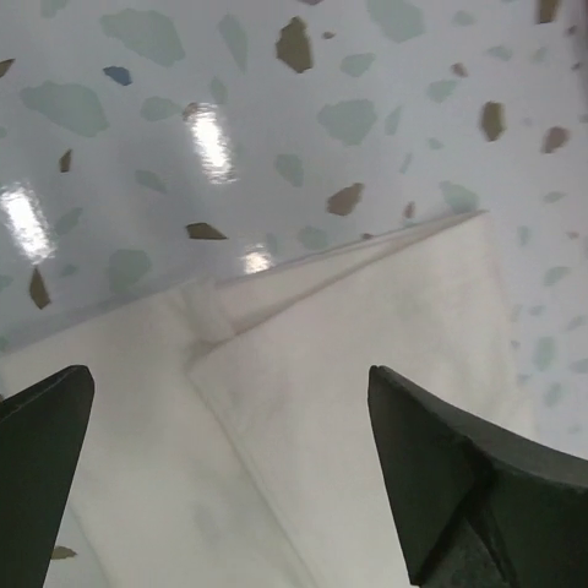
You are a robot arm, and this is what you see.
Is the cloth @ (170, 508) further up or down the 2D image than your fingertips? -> Down.
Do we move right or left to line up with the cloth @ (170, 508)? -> Left.
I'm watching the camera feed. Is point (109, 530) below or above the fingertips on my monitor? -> Below.
